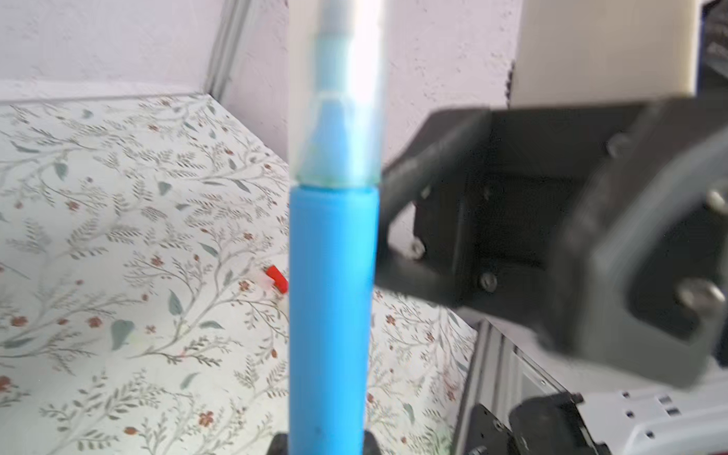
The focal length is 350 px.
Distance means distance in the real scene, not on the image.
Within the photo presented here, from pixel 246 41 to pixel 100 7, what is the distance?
0.916 feet

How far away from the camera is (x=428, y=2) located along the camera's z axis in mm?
593

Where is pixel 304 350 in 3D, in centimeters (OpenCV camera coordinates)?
(-1.1, 2.0, 5.9)

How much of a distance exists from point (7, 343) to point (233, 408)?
0.20 m

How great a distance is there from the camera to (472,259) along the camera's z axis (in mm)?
136

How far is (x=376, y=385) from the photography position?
1.466ft

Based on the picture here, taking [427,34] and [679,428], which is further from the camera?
[427,34]

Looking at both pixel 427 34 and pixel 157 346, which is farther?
pixel 427 34

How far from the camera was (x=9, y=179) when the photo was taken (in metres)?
0.36

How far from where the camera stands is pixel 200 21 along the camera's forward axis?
66.7 centimetres

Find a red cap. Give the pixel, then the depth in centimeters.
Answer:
[276, 277], 46.1 centimeters

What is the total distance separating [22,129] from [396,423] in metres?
0.58

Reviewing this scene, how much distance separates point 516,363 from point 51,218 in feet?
2.39

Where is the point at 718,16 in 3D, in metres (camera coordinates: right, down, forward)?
(0.137, -0.076, 0.158)

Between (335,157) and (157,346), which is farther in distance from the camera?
(157,346)

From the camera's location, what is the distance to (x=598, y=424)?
0.35m

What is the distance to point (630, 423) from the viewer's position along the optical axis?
1.111 ft

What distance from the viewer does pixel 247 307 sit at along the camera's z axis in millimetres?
418

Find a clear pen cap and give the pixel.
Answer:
[335, 65]
